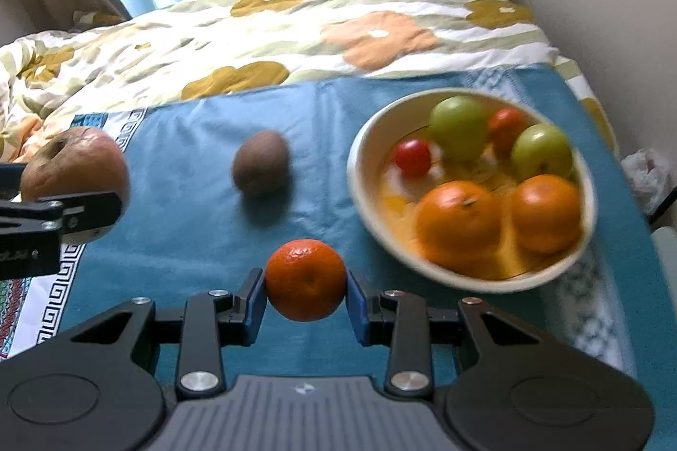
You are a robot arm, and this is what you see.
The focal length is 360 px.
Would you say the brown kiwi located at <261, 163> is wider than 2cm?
Yep.
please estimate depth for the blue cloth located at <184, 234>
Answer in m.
From the lens, the blue cloth located at <184, 234> is about 0.286m away.
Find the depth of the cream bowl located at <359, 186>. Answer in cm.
The depth of the cream bowl located at <359, 186> is 24.6cm.
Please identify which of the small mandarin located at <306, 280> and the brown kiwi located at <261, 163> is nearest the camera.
Of the small mandarin located at <306, 280> and the brown kiwi located at <261, 163>, nearest the camera position is the small mandarin.
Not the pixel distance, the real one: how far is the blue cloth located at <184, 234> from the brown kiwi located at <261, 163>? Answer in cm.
The direct distance between the blue cloth located at <184, 234> and the brown kiwi located at <261, 163> works out to 8.8cm.
